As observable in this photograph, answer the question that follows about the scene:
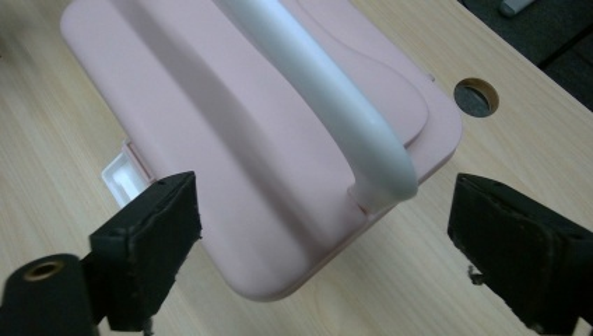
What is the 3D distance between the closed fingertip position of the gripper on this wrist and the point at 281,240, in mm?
46

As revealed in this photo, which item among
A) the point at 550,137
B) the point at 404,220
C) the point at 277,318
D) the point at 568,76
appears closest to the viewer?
the point at 277,318

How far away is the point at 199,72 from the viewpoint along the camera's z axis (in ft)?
0.542

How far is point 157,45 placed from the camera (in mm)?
171

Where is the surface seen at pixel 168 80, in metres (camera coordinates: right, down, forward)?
(-0.070, -0.048, 0.167)

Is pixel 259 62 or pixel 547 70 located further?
pixel 547 70

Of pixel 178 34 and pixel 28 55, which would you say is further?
pixel 28 55

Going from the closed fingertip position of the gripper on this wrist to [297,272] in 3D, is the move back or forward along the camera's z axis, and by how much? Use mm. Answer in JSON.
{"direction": "forward", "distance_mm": 31}

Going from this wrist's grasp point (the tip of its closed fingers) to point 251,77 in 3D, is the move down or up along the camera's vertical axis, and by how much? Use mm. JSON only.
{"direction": "up", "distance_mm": 55}

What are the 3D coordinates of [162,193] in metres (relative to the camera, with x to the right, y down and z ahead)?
(-0.035, 0.007, 0.079)

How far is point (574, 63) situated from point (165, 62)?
4.726 ft

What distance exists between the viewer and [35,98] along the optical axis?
33.2 cm

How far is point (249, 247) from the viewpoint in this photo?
0.146m

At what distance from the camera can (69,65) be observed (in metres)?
0.345

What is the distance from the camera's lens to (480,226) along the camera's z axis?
8.2 cm

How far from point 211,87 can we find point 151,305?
121 millimetres

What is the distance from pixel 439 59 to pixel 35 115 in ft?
1.488

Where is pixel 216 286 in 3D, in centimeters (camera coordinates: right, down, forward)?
(-7.3, 10.8, 27.6)

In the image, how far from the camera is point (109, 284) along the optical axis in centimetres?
6.3

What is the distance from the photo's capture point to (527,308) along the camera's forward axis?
6.7cm

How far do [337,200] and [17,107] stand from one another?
0.380m

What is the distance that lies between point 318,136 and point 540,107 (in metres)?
0.316

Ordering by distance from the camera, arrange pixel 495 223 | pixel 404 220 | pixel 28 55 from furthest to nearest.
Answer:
pixel 28 55 > pixel 404 220 > pixel 495 223

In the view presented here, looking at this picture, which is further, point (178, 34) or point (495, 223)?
point (178, 34)

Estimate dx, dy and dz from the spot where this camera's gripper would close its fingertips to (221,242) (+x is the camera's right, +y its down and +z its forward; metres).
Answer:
(-0.045, 0.030, 0.035)

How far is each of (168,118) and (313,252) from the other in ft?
0.338

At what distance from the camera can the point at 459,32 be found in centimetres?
36.1
